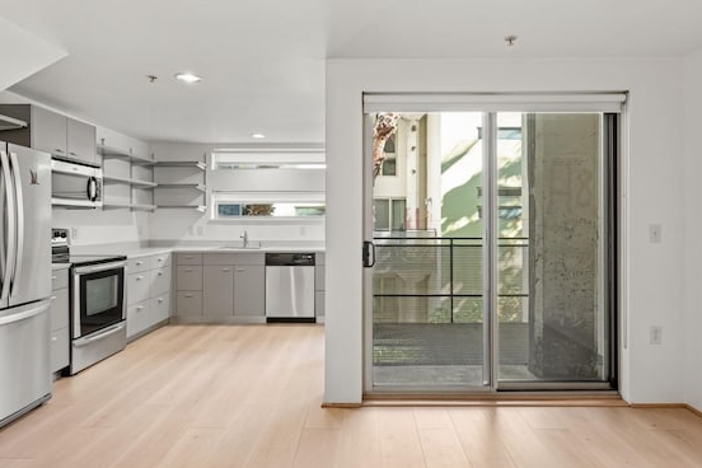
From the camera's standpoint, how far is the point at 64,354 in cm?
409

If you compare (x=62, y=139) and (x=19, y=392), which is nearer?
(x=19, y=392)

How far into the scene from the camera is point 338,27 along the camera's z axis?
2884mm

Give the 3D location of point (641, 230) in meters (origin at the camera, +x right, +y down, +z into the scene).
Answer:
(1.91, -0.02, 3.53)

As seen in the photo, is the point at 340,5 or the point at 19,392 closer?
the point at 340,5

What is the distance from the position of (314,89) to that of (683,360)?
3.22m

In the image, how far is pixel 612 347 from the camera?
3710 millimetres

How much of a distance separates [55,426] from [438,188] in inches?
112

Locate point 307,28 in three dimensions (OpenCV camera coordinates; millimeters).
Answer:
(-242, -1132, 2902)

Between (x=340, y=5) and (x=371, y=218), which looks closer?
(x=340, y=5)

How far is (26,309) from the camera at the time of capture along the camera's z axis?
10.7ft

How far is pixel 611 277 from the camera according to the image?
3696 mm

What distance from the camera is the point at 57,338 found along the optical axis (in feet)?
13.2

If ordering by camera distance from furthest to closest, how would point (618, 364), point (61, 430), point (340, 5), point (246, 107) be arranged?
1. point (246, 107)
2. point (618, 364)
3. point (61, 430)
4. point (340, 5)

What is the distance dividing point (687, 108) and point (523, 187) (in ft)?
3.70

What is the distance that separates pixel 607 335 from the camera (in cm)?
372

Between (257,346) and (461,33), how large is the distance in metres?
3.48

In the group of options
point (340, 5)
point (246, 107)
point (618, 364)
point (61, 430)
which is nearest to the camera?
point (340, 5)

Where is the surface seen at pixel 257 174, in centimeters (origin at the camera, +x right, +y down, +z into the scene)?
(-122, -77, 690)

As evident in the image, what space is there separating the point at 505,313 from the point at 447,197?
899 mm

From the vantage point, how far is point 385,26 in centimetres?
287

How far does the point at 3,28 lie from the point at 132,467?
7.74 feet

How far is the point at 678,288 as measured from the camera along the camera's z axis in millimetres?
3530
